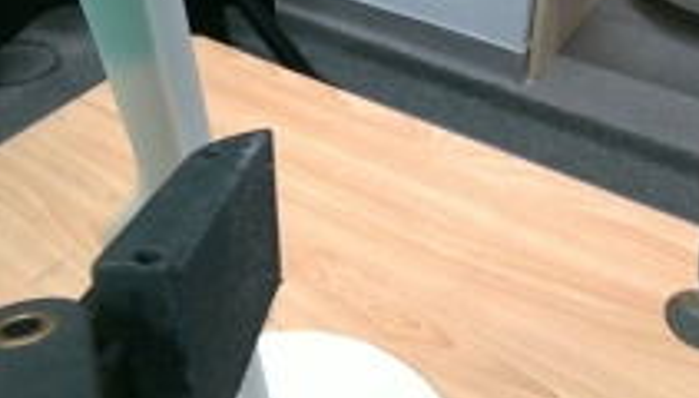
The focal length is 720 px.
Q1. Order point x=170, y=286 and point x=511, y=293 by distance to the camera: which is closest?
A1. point x=170, y=286

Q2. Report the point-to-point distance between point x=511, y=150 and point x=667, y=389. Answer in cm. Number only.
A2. 110.0

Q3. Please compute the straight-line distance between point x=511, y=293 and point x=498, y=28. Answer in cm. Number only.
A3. 123.0

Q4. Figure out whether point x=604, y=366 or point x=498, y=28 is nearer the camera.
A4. point x=604, y=366

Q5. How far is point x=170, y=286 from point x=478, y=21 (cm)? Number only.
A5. 164.4

